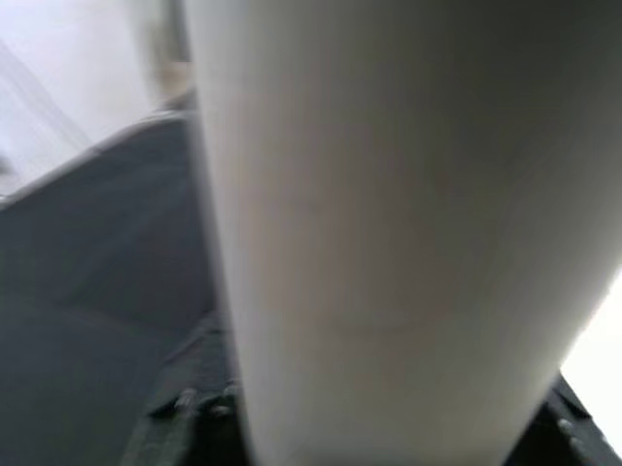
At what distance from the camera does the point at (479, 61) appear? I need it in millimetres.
38 mm
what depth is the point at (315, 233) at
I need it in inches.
1.8 in
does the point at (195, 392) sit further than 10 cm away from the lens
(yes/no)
No
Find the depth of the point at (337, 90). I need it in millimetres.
41 mm
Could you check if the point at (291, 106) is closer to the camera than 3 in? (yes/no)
Yes
